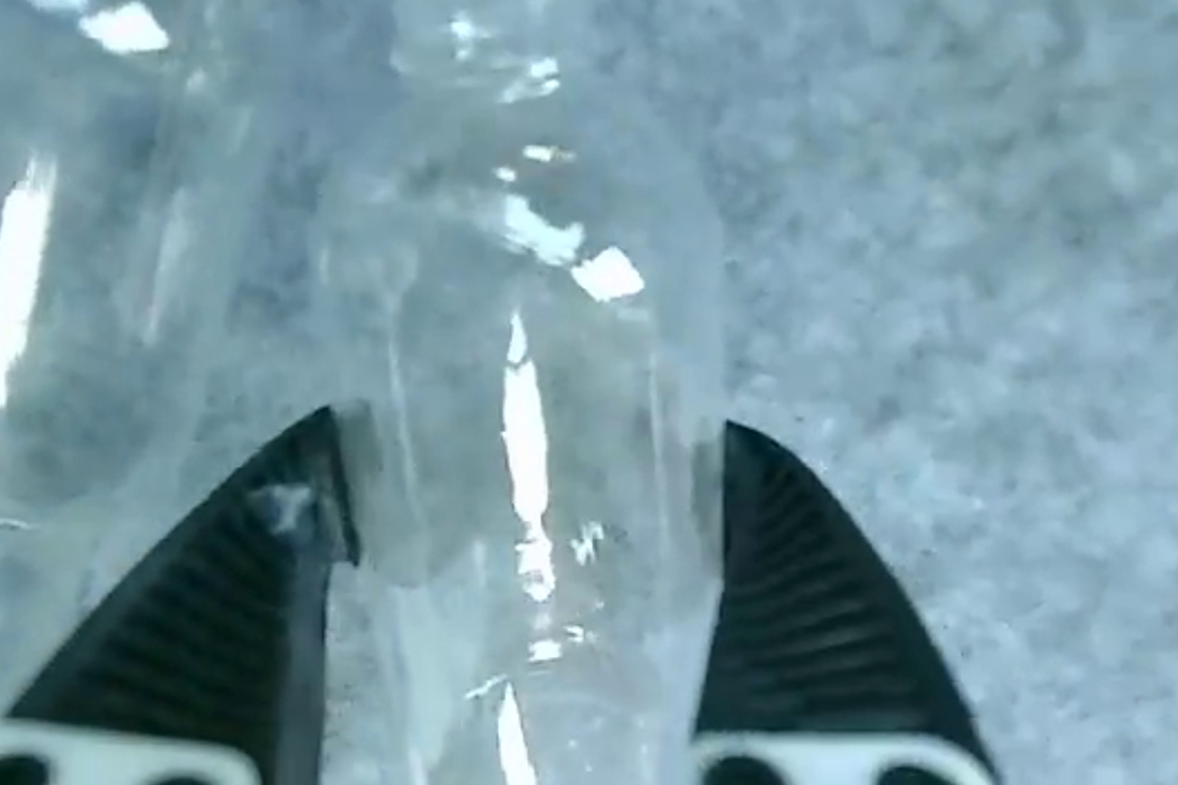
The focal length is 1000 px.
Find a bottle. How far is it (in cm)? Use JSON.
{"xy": [519, 253], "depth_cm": 11.5}
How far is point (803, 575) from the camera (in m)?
0.094
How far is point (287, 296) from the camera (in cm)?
12.5
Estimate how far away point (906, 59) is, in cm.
11.2
